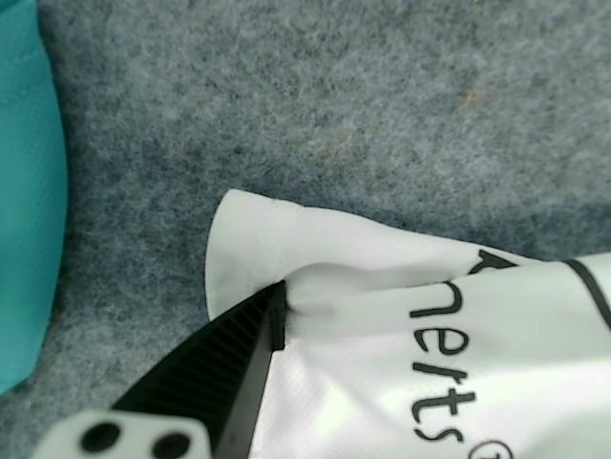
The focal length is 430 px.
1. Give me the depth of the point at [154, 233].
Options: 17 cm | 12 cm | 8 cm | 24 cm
12 cm
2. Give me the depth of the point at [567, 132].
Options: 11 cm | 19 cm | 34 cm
11 cm
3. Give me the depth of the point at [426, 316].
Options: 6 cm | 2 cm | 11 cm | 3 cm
11 cm
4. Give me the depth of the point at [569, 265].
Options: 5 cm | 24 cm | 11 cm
11 cm
